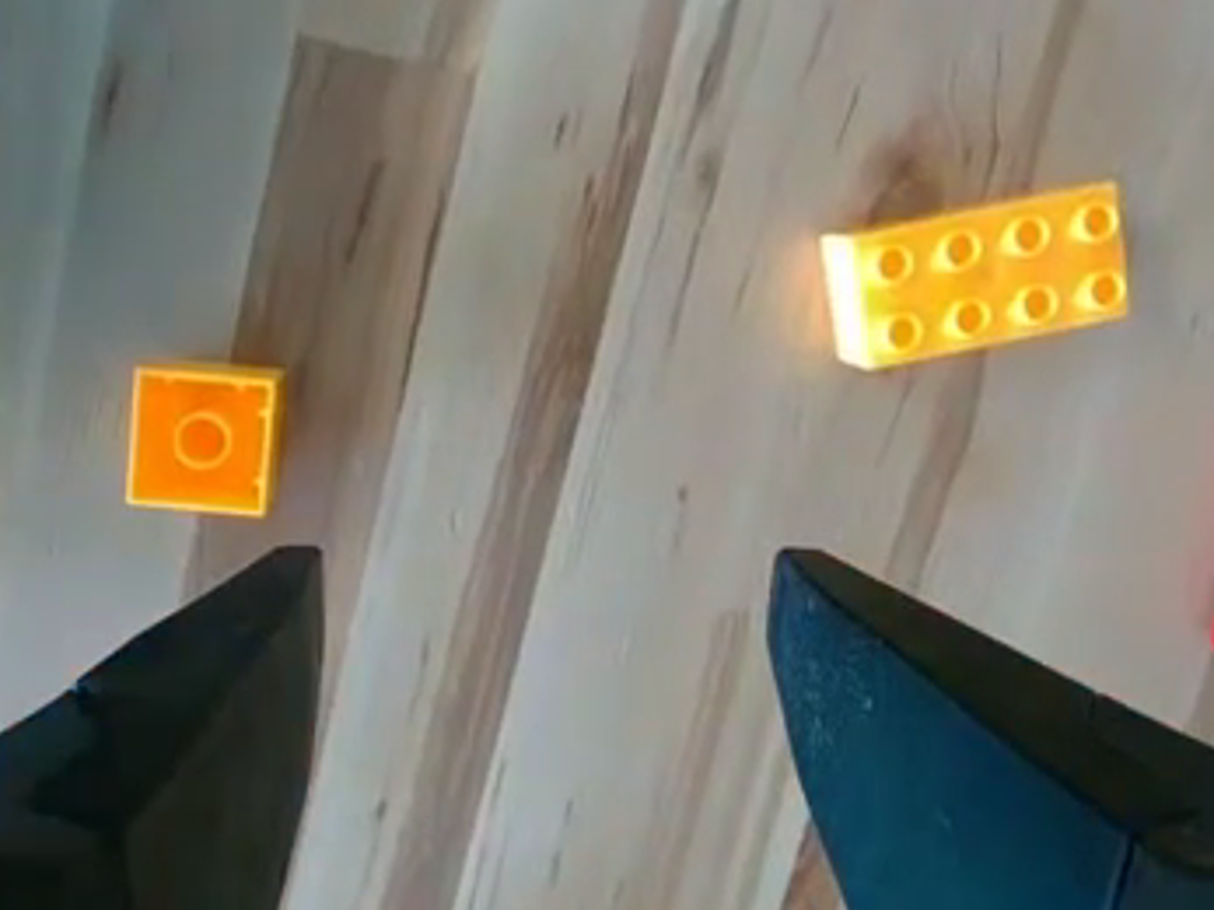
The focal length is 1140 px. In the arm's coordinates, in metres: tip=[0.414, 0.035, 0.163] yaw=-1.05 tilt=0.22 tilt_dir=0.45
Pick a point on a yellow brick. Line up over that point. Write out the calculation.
Yellow brick: at (995, 274)
Where the gripper would land: (495, 393)
Error right in the image ≈ 0.116 m
Error up in the image ≈ 0.031 m
Image right, in the arm's axes = (cos(yaw), sin(yaw)) = (cos(-1.05), sin(-1.05)) = (0.498, -0.867)
Image up, in the arm's axes = (-sin(yaw), cos(yaw)) = (0.867, 0.498)
Move = error right × image right + error up × image up = 0.116 × (0.498, -0.867) + 0.031 × (0.867, 0.498) = (0.085, -0.085) m
Target = tip + move = (0.414, 0.035) + (0.085, -0.085) = (0.499, -0.050) m
Distance to move = √(0.085² + (-0.085)²) = 0.120 m
Lined up before the move (within 0.02 m)? 0.120 ≥ 0.02, so no
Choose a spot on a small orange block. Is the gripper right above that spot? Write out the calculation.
Small orange block: at (211, 404)
Where the gripper would land: (495, 393)
Error right in the image ≈ -0.066 m
Error up in the image ≈ 0.001 m
Image right, in the arm's axes = (cos(yaw), sin(yaw)) = (cos(-1.05), sin(-1.05)) = (0.498, -0.867)
Image up, in the arm's axes = (-sin(yaw), cos(yaw)) = (0.867, 0.498)
Move = error right × image right + error up × image up = -0.066 × (0.498, -0.867) + 0.001 × (0.867, 0.498) = (-0.032, 0.058) m
Target = tip + move = (0.414, 0.035) + (-0.032, 0.058) = (0.382, 0.093) m
Distance to move = √((-0.032)² + 0.058²) = 0.066 m
Lined up (within 0.02 m)? 0.066 ≥ 0.02, so no
